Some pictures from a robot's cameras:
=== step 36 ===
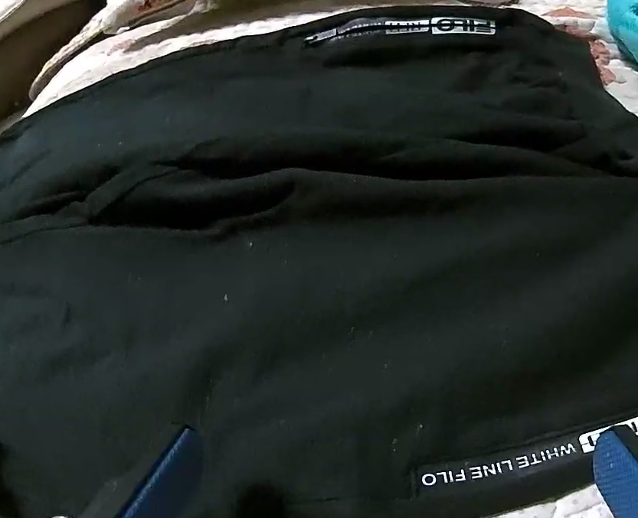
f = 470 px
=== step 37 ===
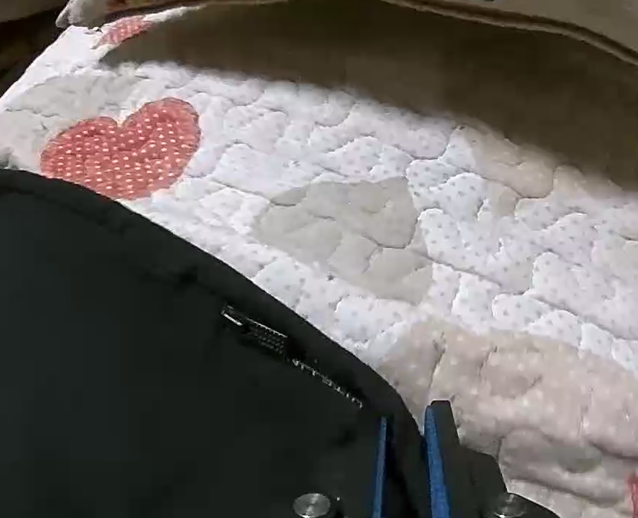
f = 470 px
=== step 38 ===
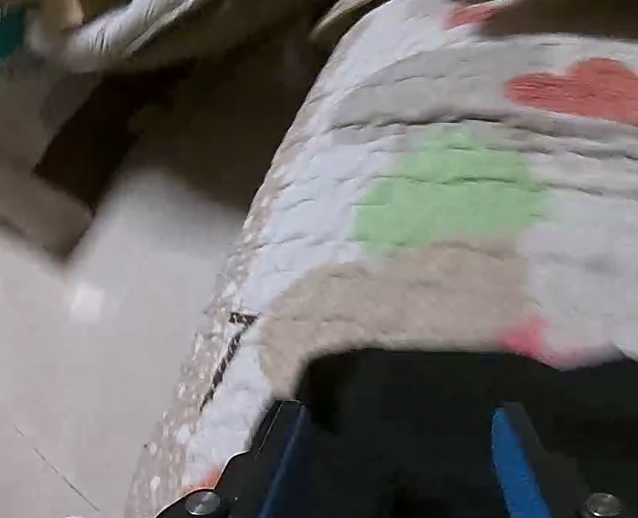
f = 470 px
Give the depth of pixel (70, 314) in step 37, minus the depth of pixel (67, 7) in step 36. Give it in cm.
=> -33.3 cm
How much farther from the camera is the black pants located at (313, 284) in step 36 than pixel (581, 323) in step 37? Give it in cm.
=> 4.4 cm
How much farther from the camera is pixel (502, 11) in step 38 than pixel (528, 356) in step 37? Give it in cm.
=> 16.8 cm
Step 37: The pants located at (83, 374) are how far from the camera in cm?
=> 15.3 cm
